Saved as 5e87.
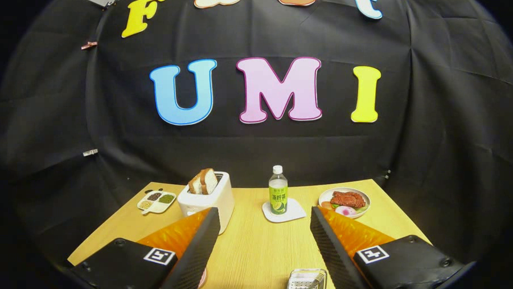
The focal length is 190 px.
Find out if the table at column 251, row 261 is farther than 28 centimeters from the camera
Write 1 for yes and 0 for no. 1
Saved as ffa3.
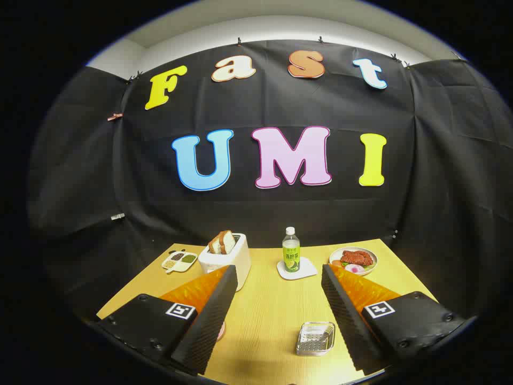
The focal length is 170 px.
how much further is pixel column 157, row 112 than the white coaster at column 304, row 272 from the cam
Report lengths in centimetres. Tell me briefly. Close to 28.0 centimeters.
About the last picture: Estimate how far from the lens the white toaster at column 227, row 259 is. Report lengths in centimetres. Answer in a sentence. It's 50.3 centimeters away.
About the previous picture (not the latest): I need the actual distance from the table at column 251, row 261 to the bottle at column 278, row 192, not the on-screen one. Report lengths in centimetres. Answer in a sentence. They're about 26.5 centimeters apart.
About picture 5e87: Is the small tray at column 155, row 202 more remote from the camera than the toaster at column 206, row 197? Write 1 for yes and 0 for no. 1
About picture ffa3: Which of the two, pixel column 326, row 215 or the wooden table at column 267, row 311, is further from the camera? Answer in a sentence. My answer is pixel column 326, row 215.
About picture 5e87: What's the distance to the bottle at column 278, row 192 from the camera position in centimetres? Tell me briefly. 57.6 centimeters from the camera.
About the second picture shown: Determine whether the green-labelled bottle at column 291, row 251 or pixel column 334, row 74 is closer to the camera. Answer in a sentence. Pretty sure it's the green-labelled bottle at column 291, row 251.
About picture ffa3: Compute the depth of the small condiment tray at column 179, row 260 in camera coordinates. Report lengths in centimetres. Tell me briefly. Depth: 73.8 centimeters.
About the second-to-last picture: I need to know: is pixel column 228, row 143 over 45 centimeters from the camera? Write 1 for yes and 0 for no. 1
